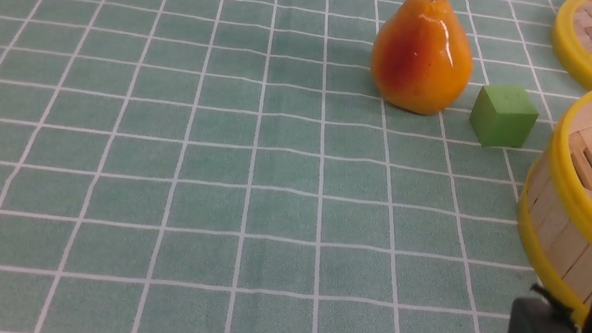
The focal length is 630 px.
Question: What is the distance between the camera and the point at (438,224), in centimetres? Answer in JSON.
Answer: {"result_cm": 41.4}

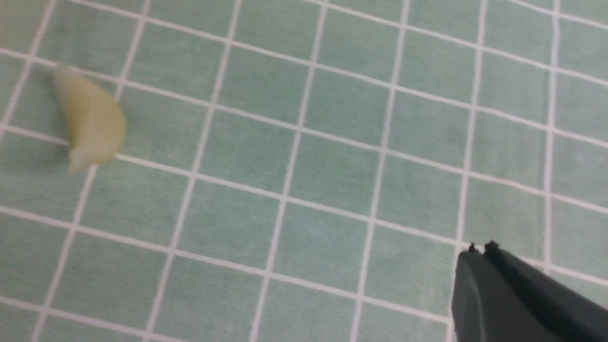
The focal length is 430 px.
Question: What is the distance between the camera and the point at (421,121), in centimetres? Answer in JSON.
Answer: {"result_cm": 26.2}

